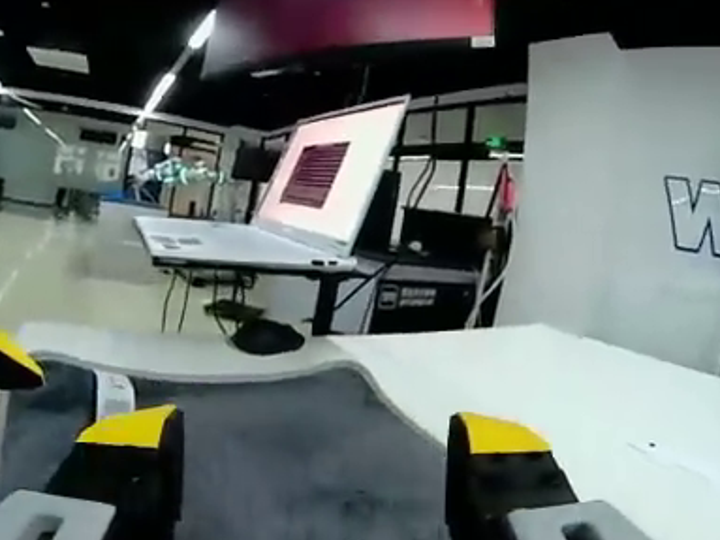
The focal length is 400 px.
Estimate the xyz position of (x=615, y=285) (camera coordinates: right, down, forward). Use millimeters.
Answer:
(1657, 134, 2179)

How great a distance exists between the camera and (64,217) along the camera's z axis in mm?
4382

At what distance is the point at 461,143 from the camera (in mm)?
3950

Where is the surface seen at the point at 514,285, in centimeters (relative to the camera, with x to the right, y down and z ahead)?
(108.8, 12.1, 265.4)

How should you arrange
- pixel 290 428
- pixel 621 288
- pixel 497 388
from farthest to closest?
1. pixel 621 288
2. pixel 497 388
3. pixel 290 428

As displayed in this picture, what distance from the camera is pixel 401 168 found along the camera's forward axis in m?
4.62

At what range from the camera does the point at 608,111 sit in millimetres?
2179

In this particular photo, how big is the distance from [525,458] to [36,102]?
6623 mm

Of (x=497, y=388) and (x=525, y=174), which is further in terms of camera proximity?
(x=525, y=174)

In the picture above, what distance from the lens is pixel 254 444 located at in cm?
26.9

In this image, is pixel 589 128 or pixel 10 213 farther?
pixel 10 213

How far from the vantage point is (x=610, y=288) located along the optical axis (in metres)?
2.20

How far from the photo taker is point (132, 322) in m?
2.45

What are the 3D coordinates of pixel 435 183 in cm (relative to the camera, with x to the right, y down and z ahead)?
(83.5, -92.7, 422.3)

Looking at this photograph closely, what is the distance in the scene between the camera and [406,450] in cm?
31.0

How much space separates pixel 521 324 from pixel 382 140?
7.891 feet

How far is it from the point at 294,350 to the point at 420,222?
3.00 meters

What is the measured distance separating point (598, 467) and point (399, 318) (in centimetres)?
211.2

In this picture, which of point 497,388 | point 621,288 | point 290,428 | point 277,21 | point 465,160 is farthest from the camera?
point 465,160

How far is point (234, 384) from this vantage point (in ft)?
1.16

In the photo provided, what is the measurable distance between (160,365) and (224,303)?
3062 millimetres

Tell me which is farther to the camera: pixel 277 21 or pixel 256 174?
pixel 256 174

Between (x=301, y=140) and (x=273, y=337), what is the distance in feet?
1.36
